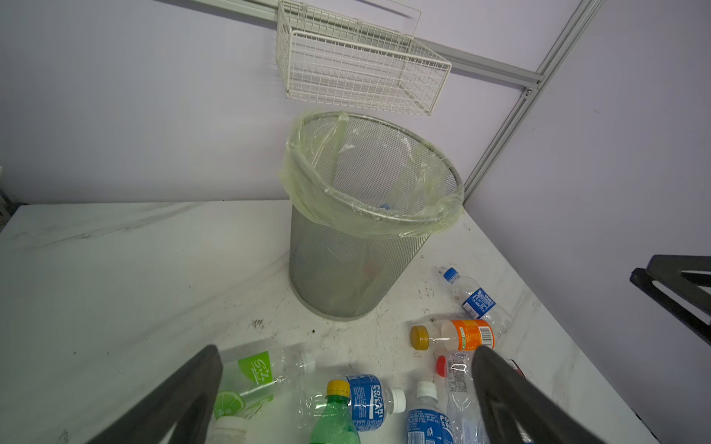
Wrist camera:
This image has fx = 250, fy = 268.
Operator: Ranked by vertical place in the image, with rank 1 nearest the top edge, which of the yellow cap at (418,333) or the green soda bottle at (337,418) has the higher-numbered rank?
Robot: the green soda bottle
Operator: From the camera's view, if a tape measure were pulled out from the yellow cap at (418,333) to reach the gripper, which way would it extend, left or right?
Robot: left
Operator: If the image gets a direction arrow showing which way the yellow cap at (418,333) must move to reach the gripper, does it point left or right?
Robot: left
